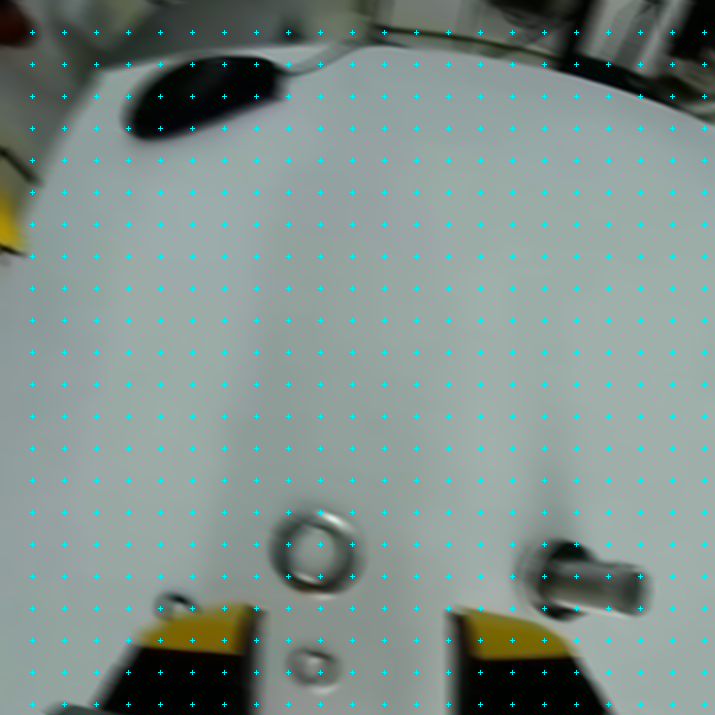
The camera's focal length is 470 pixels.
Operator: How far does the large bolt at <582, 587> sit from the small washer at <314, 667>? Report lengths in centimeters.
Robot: 11.5
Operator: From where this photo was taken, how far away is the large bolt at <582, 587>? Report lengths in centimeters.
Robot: 14.4
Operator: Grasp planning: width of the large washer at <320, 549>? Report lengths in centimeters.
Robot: 3.6
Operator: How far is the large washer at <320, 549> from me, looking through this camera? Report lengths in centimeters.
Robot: 19.5
